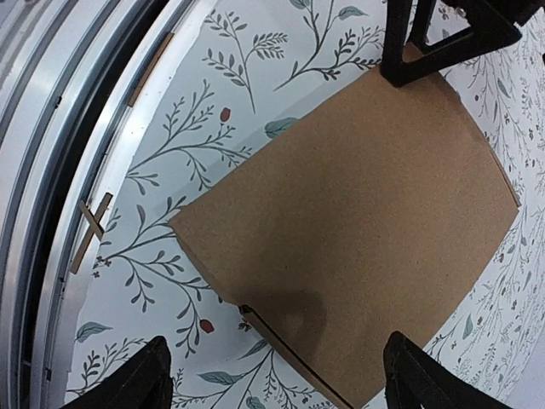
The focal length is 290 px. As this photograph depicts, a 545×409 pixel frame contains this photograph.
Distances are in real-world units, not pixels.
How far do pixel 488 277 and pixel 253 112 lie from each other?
0.300 meters

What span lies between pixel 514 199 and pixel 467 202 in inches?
2.13

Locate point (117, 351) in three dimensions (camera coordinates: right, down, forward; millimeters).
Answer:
(-100, 95, 151)

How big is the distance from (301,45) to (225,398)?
0.819ft

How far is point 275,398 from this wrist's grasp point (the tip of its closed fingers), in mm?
135

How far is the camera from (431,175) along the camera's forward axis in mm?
142

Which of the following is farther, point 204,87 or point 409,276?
point 204,87

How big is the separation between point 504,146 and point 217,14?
31.3 centimetres

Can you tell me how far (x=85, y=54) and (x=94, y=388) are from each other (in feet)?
0.556

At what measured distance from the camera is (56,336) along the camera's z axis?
147 millimetres

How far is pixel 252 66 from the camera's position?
163 mm

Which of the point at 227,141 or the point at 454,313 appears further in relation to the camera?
the point at 454,313

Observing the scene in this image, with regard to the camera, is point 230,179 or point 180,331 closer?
point 230,179

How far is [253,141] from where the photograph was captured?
0.548 feet

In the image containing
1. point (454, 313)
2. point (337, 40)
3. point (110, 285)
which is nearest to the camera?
point (110, 285)

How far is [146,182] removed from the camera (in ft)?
0.495

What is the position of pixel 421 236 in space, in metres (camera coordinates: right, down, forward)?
(0.076, 0.017, 0.137)

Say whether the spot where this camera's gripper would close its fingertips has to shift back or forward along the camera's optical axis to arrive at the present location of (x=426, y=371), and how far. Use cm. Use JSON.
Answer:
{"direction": "back", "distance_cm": 3.0}

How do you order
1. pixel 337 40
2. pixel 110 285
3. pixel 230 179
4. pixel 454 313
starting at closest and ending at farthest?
pixel 230 179
pixel 110 285
pixel 337 40
pixel 454 313

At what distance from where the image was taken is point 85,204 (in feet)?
0.515

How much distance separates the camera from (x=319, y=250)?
12.8cm

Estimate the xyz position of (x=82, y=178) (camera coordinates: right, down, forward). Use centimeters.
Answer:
(-12.0, -1.5, 15.4)

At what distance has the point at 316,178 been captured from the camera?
131mm

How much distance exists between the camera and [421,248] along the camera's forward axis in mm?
137

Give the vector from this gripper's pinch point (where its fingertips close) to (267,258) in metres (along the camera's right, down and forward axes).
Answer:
(-0.004, -0.029, 0.031)

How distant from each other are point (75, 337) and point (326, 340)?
15.5 cm

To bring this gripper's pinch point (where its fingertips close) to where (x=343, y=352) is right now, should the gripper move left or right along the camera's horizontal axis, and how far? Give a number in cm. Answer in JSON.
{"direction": "right", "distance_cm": 3.3}
